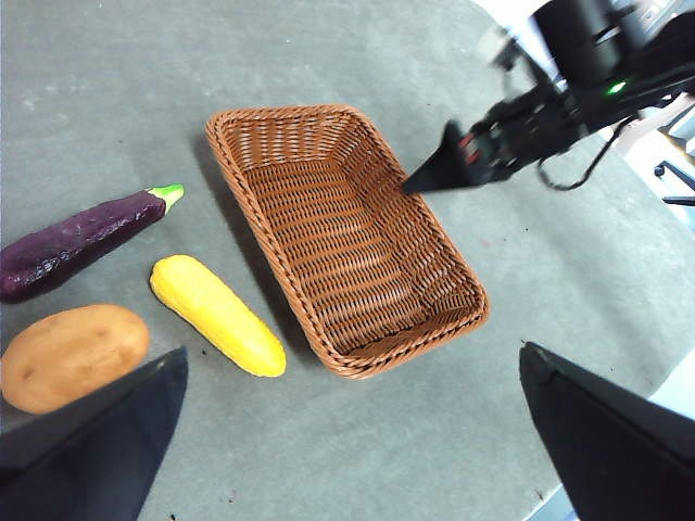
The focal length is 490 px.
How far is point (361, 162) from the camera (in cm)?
57.3
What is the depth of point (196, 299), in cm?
39.4
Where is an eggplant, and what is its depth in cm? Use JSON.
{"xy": [76, 242], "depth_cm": 38.5}
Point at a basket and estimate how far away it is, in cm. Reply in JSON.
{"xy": [345, 233], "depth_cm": 53.5}
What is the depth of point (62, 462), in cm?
8.2
